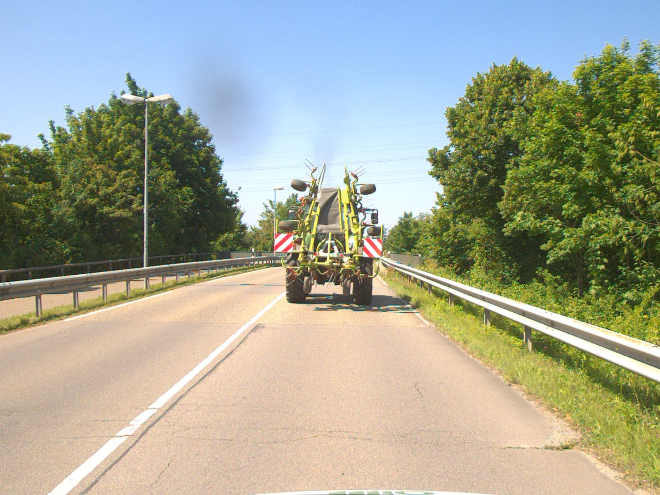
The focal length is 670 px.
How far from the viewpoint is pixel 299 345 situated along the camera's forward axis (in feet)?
34.1

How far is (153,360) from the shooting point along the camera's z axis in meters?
8.85

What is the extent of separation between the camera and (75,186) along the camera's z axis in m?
29.7

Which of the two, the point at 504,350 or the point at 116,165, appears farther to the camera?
the point at 116,165

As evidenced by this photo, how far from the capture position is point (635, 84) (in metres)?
17.8

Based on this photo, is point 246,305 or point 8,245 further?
point 8,245

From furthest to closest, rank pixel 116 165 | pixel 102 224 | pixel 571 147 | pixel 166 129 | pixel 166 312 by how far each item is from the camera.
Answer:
pixel 166 129 → pixel 116 165 → pixel 102 224 → pixel 571 147 → pixel 166 312

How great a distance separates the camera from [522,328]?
1145 cm

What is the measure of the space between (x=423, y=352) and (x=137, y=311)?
26.0 feet

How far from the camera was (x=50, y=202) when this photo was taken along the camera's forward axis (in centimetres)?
3072

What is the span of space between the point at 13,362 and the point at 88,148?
96.7 ft

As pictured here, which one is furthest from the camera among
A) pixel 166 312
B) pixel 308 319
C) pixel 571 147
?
pixel 571 147

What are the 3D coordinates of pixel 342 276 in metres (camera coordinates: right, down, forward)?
(0.33, 0.72, 17.43)

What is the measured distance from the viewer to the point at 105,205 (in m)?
34.3

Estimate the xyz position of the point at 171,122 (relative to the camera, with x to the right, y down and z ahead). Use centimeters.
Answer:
(-1135, -851, 4795)

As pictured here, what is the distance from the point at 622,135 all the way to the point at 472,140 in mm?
9275

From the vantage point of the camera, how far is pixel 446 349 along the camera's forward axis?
33.4 feet

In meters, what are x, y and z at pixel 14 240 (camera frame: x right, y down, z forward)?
(-11.94, -0.27, 25.54)

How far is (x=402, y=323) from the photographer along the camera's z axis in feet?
44.6

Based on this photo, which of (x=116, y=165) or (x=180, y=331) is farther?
(x=116, y=165)

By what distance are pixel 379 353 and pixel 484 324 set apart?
3.45m

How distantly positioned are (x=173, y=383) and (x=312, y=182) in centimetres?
921

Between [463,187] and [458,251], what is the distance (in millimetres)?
10015
